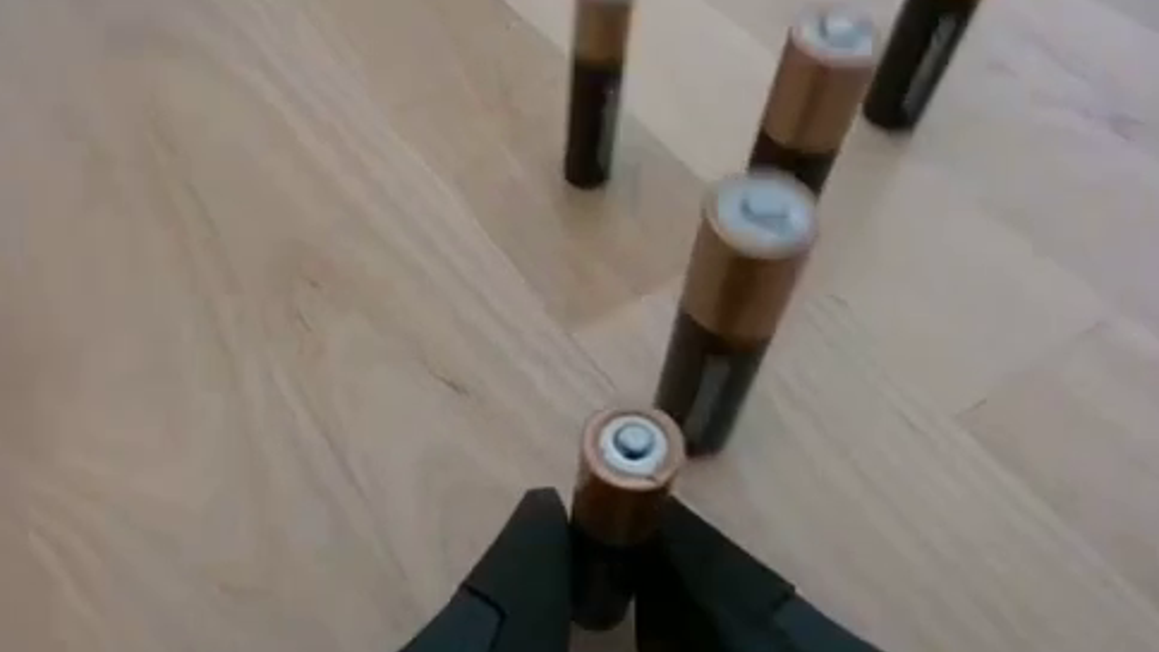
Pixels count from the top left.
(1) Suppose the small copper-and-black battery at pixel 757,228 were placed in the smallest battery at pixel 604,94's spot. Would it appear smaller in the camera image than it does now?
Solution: Yes.
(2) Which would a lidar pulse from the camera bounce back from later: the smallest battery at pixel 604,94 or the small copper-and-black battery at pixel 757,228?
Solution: The smallest battery.
